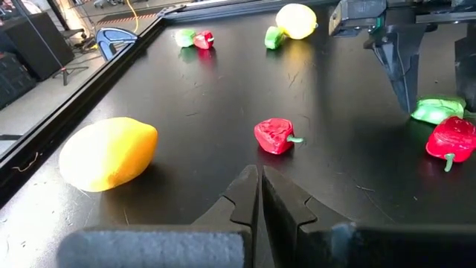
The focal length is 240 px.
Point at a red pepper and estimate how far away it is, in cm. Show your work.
Pixel: (274, 137)
Endpoints: (259, 145), (292, 124)
Size in the image = √((292 − 259)² + (145 − 124)²) = 39 px
Physical size ≈ 3.5 cm
Depth = focal length × physical size ÷ size in the image = 240 × 3.5 ÷ 39 = 21.5 cm
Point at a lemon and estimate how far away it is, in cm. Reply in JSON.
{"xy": [108, 152], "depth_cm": 19.0}
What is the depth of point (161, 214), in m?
0.191
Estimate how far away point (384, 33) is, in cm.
19.8
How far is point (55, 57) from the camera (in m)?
2.796
